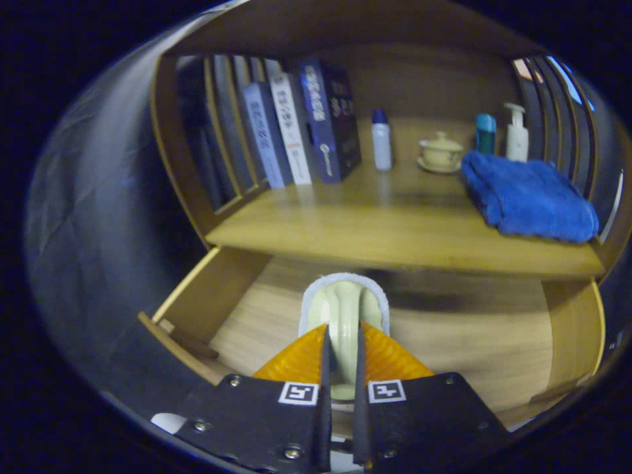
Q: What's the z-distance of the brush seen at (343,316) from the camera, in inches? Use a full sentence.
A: Measured from the camera, the brush seen at (343,316) is 5.4 in away.
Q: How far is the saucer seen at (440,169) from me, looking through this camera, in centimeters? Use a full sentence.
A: The camera sees the saucer seen at (440,169) at a depth of 31.9 cm.
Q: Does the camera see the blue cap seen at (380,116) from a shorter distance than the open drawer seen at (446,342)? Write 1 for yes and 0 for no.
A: 0
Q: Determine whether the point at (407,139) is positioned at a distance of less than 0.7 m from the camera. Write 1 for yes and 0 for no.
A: 1
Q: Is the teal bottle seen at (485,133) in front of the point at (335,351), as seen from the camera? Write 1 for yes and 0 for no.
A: 0
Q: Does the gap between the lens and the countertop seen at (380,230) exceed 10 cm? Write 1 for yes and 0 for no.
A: 1
